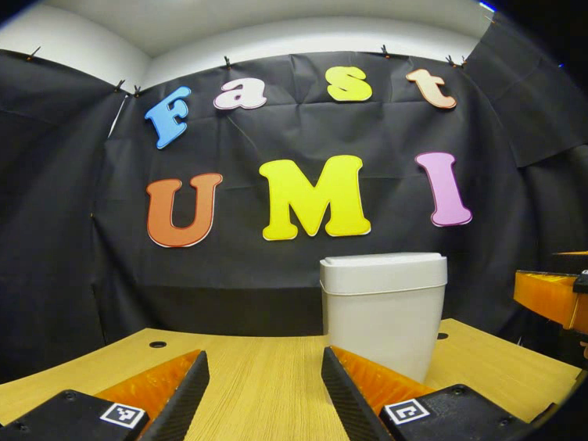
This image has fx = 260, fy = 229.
<question>The bin at pixel column 383, row 313 is how far from the camera? (in cm)</question>
<answer>about 29 cm</answer>
<question>What's the 3D distance the spot at column 214, row 71 to the bin at pixel column 383, row 313? (in cm)</question>
<answer>about 122 cm</answer>
<question>Find the distance between the spot at column 358, row 303 and the camera. (in cm)</question>
<answer>about 30 cm</answer>
